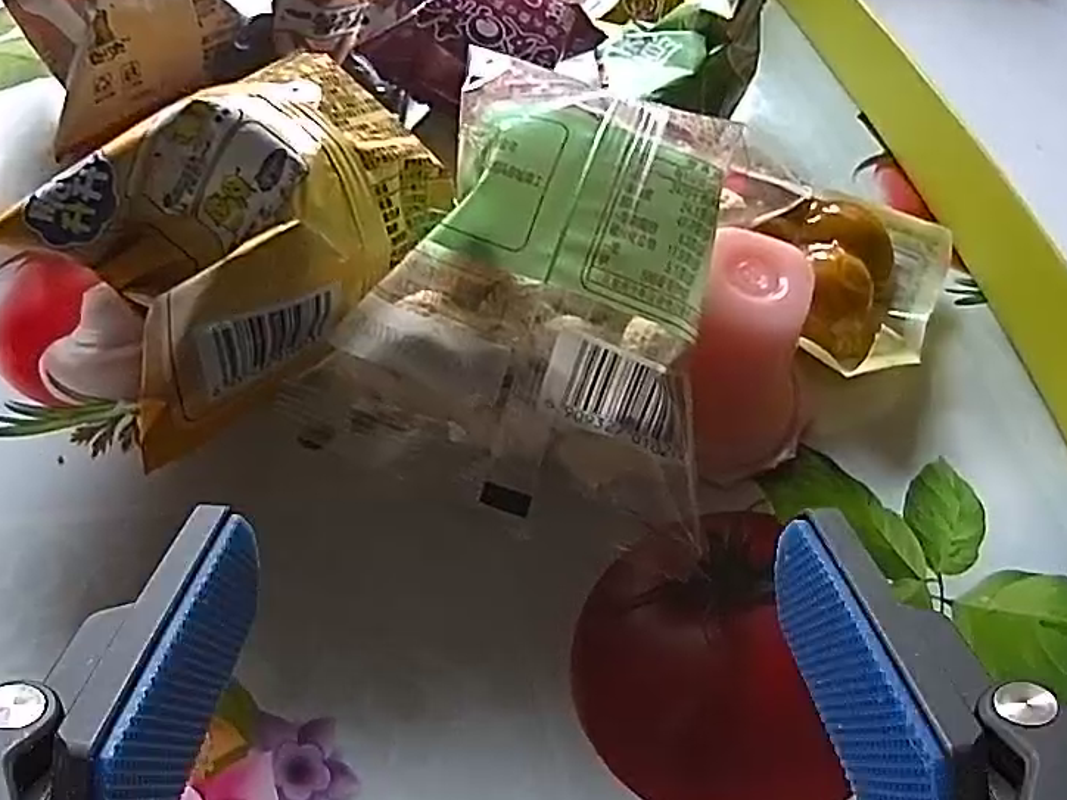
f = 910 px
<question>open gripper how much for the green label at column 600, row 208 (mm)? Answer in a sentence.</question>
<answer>It's about 43 mm across.</answer>
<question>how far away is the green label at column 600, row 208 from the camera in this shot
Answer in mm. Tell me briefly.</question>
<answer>157 mm from the camera.</answer>
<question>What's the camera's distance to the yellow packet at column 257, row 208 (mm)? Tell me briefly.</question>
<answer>Roughly 172 mm.</answer>
